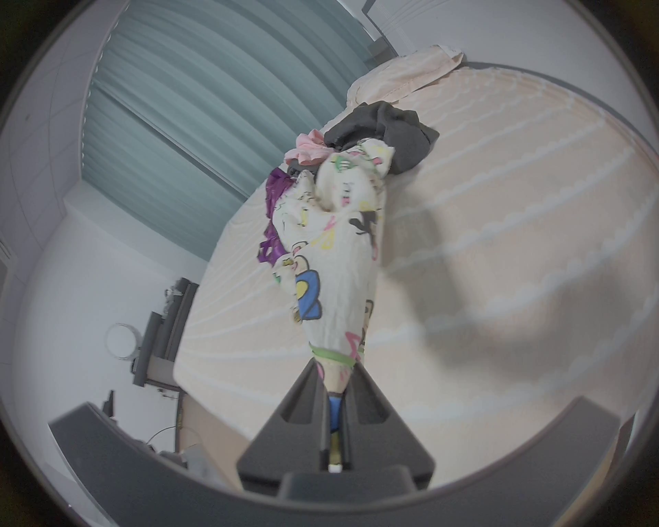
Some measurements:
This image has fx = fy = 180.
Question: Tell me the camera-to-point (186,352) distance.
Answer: about 28.4 inches

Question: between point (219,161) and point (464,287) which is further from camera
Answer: point (219,161)

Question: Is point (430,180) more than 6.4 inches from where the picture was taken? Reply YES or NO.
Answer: YES

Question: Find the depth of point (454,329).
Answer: about 5.2 inches

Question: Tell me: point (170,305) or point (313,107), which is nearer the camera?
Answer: point (313,107)

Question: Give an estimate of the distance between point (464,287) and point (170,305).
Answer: about 115.9 inches

